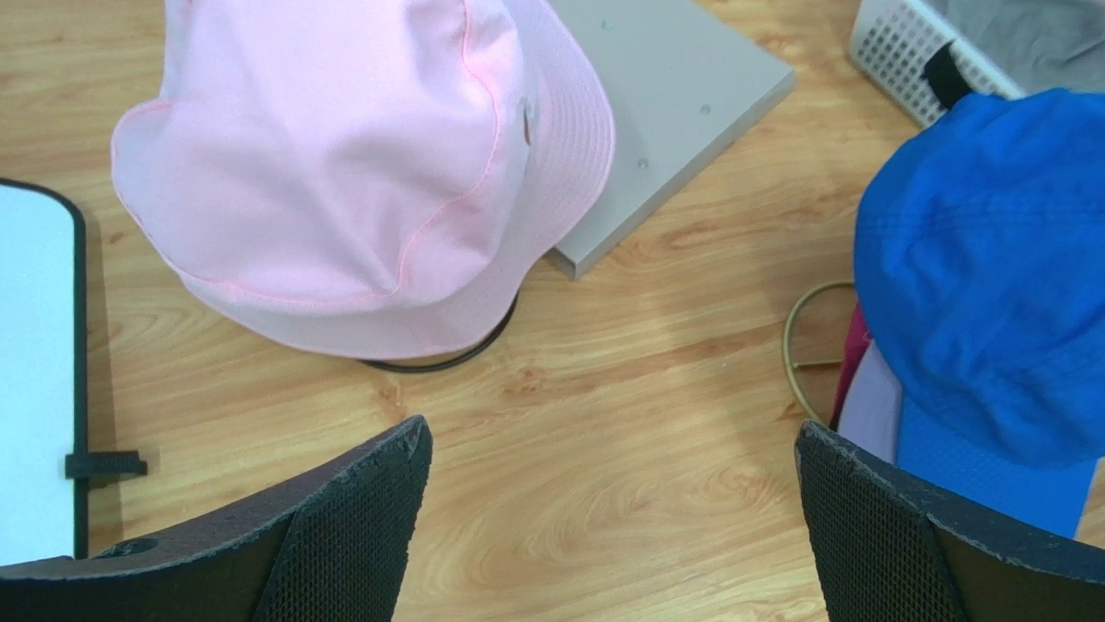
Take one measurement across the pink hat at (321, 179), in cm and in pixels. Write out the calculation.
Physical span ~ 24.0 cm
Endpoints: (113, 179), (606, 179)
Apparent span = 606 - 113 = 493 px
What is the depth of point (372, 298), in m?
0.256
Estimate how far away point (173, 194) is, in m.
0.220
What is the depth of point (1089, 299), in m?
0.262
